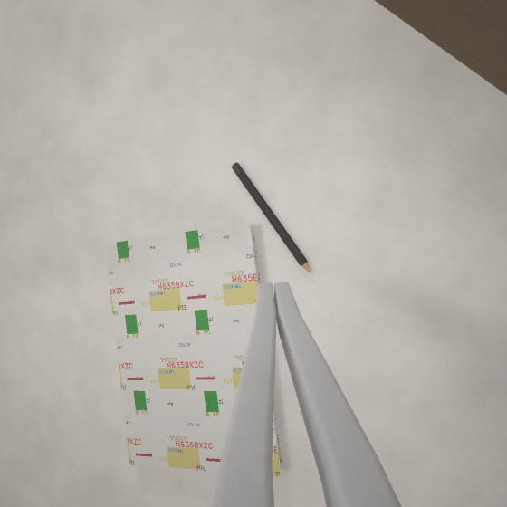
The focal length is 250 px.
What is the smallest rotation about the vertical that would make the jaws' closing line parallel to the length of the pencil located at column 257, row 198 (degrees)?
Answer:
56 deg
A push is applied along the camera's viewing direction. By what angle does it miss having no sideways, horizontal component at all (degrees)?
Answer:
13 deg
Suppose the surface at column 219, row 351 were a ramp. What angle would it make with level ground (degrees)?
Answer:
0 deg
